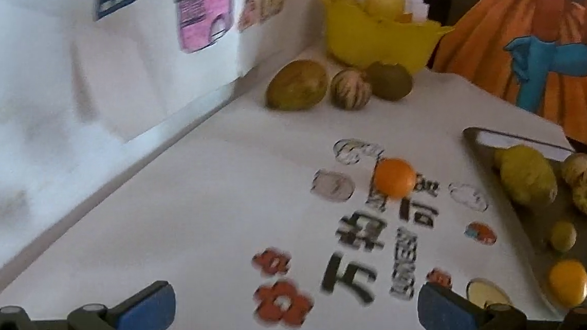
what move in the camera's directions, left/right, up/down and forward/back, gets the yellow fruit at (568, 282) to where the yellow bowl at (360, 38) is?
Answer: left by 9.7 centimeters / up by 27.6 centimeters / forward by 29.0 centimeters
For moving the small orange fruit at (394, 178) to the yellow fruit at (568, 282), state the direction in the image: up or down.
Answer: down
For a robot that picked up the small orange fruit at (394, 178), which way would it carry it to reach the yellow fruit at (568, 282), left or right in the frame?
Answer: right
